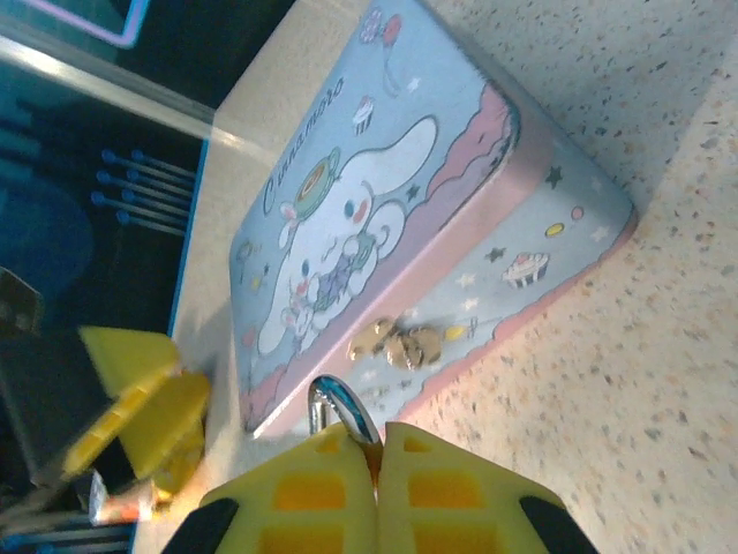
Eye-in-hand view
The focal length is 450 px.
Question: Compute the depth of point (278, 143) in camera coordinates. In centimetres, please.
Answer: About 47.2 cm

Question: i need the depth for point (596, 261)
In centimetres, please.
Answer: About 16.4 cm

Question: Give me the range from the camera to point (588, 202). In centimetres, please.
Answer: About 14.0 cm

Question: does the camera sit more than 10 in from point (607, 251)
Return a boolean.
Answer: False

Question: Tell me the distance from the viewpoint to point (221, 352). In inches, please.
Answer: About 18.3 in

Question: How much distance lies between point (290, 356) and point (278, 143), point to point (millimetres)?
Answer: About 343 mm

